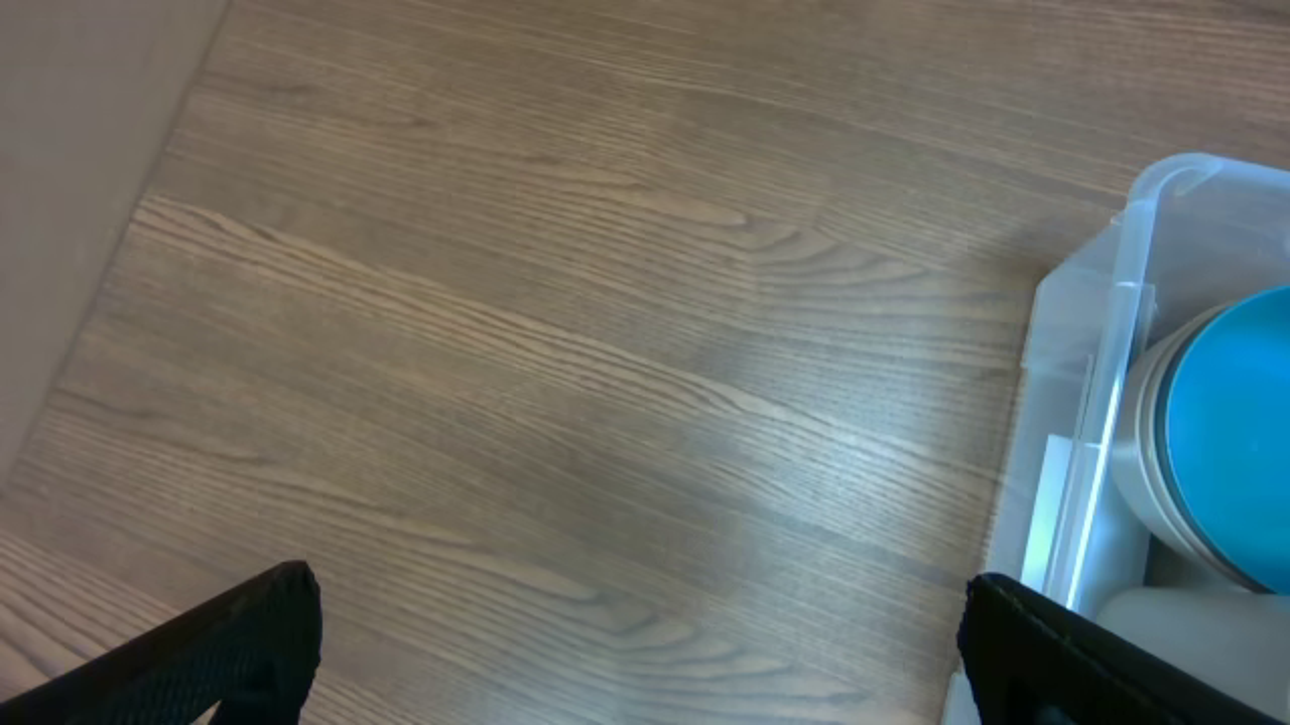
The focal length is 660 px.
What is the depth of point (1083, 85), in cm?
46.6
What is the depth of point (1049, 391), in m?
0.43
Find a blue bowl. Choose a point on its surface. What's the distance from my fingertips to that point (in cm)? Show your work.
Where the fingertips would meet: at (641, 596), depth ≈ 9.5 cm
Blue bowl: at (1230, 381), depth ≈ 34.5 cm
Ahead = object depth − fingertip depth = 34.5 − 9.5 = 25.0 cm
Right of the fingertips ≈ 31.1 cm
Down from the fingertips ≈ -2.5 cm
Distance = √(ahead² + right² + down²) = √(25.0² + 31.1² + (-2.5)²) = 40.0 cm
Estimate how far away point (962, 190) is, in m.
0.46
